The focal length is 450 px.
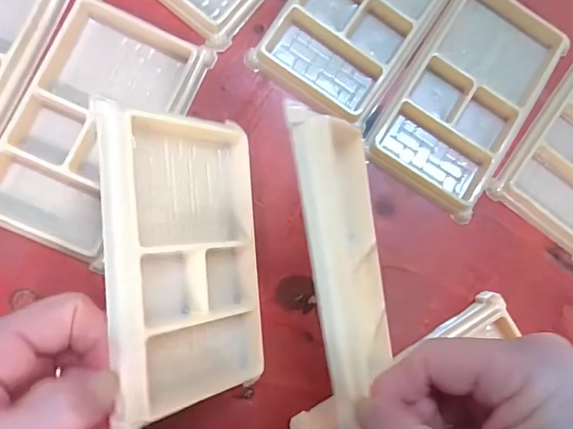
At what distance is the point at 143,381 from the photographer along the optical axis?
18.4cm

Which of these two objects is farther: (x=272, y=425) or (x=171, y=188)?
(x=272, y=425)

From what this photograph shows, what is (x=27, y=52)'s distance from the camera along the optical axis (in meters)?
0.261

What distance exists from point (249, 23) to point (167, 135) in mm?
102

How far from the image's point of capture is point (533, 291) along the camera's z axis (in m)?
0.262

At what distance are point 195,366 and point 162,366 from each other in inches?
0.68

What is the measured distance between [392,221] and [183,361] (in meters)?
0.138

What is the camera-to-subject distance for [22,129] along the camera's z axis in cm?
25.9

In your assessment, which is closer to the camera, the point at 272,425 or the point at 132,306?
the point at 132,306

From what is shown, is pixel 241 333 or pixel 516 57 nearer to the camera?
pixel 241 333

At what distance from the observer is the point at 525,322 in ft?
0.845

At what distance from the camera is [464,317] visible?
24.6 centimetres

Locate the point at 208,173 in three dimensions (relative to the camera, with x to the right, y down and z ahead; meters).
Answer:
(-0.038, -0.020, 0.234)

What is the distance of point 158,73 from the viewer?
0.272 m

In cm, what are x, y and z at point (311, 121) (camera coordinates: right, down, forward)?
(0.9, -3.2, 15.6)

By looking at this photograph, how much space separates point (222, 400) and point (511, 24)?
0.288 meters

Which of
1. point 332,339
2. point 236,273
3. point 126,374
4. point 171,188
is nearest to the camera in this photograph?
point 332,339

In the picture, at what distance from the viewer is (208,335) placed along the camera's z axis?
222 mm

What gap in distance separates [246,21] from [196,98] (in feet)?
0.182

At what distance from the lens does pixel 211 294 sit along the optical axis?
230 millimetres

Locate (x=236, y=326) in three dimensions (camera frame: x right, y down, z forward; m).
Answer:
(-0.025, 0.057, 0.230)

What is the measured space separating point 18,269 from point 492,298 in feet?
0.853

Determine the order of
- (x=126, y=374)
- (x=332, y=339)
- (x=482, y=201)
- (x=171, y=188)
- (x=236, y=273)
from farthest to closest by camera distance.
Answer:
(x=482, y=201) > (x=236, y=273) > (x=171, y=188) > (x=126, y=374) > (x=332, y=339)
